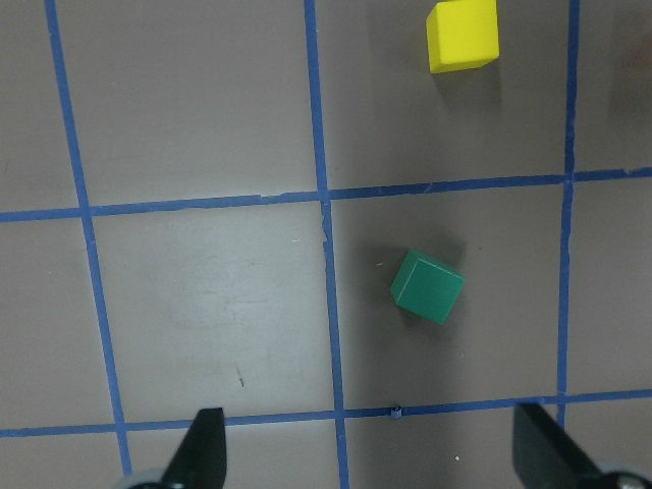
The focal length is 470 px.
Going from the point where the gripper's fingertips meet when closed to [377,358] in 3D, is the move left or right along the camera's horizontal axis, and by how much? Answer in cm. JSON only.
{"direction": "right", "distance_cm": 3.9}

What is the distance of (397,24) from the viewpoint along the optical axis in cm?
43.6

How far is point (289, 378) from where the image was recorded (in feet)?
1.66

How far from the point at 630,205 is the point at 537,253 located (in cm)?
10.1

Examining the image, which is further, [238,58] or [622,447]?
[622,447]

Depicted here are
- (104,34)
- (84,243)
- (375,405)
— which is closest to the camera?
(104,34)

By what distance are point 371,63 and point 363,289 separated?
0.22 metres

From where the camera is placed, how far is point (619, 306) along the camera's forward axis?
489 millimetres

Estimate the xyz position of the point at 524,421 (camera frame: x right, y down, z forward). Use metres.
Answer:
(0.056, 0.051, 0.136)

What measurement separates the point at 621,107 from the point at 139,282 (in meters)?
0.51

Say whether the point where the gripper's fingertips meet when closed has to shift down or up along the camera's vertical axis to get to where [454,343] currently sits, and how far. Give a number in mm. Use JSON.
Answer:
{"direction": "down", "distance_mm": 45}

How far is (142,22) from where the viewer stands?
1.429 ft

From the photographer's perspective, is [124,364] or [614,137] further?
[124,364]

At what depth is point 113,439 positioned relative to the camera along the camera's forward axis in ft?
1.70

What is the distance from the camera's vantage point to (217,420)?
13.8cm

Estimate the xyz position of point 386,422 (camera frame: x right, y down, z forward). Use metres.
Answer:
(0.063, 0.192, 0.515)

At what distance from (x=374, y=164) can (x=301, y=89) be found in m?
0.10

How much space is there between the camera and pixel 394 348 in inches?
19.62

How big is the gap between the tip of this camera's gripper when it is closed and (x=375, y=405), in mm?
371

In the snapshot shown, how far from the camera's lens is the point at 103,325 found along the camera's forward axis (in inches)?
19.41

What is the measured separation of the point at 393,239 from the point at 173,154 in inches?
9.13

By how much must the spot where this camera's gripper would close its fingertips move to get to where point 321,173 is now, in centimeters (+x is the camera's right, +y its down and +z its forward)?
(-2.0, -12.9, 30.2)

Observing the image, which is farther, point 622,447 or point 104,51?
point 622,447

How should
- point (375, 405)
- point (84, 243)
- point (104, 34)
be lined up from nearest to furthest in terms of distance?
point (104, 34) < point (84, 243) < point (375, 405)

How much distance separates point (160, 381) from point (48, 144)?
26.5 centimetres

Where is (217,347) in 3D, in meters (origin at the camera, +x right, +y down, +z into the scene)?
(-0.117, 0.107, 0.498)

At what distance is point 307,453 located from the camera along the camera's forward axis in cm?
52.2
